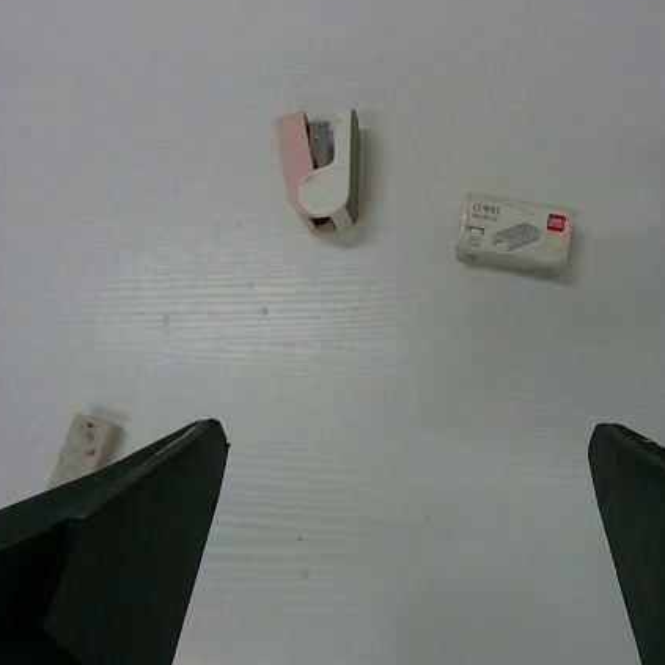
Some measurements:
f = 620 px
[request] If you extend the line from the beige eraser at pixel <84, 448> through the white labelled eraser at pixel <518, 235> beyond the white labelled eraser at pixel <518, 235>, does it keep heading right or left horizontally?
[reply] right
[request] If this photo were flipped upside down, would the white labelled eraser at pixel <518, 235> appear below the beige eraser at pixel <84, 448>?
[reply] yes
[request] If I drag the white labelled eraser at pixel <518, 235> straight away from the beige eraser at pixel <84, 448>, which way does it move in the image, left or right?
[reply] right
